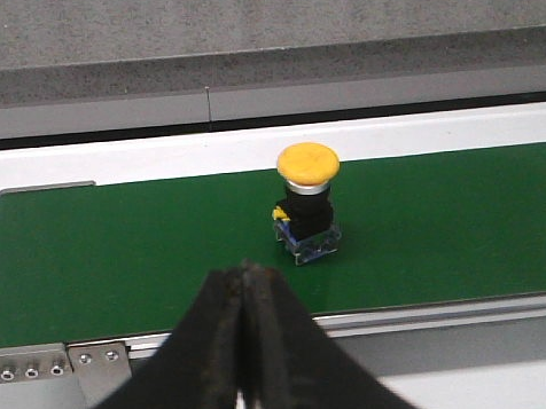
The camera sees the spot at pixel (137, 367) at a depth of 35 cm.
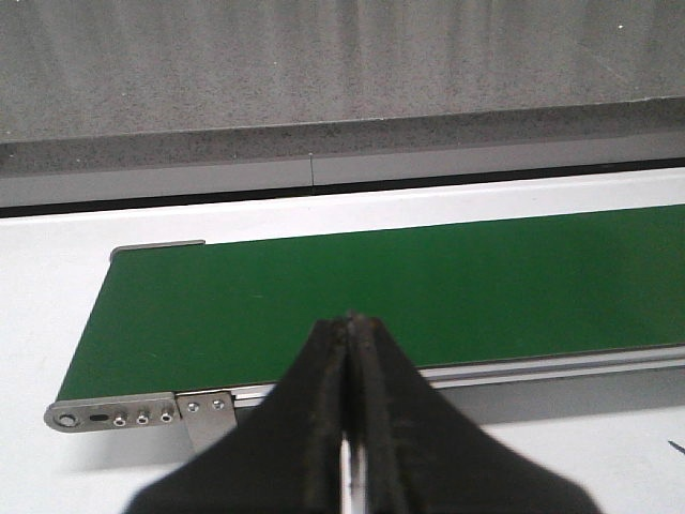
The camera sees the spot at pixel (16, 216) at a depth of 60 cm.
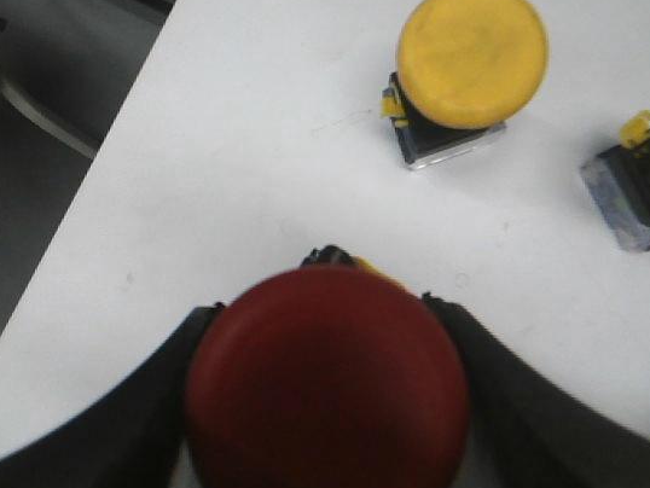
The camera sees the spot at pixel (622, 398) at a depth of 21 cm.
